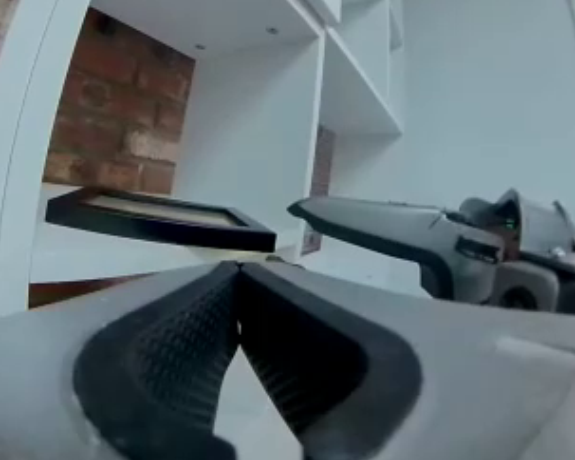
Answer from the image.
Q1. camera to the spot at pixel (x=181, y=111) distance pls
Use a full sentence.
A1. In this image, the depth of the spot at pixel (x=181, y=111) is roughly 48 cm.

Q2. Need the closer of the spot at pixel (x=471, y=263) and the spot at pixel (x=57, y=166) to the camera. Use a full sentence.
A2. Of the spot at pixel (x=57, y=166) and the spot at pixel (x=471, y=263), the one nearer the lens is the spot at pixel (x=471, y=263).

Q3. At what distance from the camera does the spot at pixel (x=367, y=175) appear? Use a full sentence.
A3. The spot at pixel (x=367, y=175) appears at a camera distance of 96 cm.

Q4. Depth check: which is nearer the camera, the spot at pixel (x=500, y=137) or the spot at pixel (x=107, y=232)? Use a full sentence.
A4. Between the spot at pixel (x=500, y=137) and the spot at pixel (x=107, y=232), the one closer to the camera is the spot at pixel (x=107, y=232).

Q5. For the log: distance between the spot at pixel (x=57, y=166) and the spot at pixel (x=150, y=240)? Use a full sentence.
A5. The spot at pixel (x=150, y=240) lies at a distance from the spot at pixel (x=57, y=166) of about 29 cm.

Q6. Report the point-to-point distance between the spot at pixel (x=107, y=232) and the spot at pixel (x=471, y=263). Use a full sentence.
A6. The Euclidean distance from the spot at pixel (x=107, y=232) to the spot at pixel (x=471, y=263) measures 20 cm.

Q7. In this photo, does the spot at pixel (x=150, y=240) lie less than 30 cm from the point the shot was taken from? True or false?
A7. true

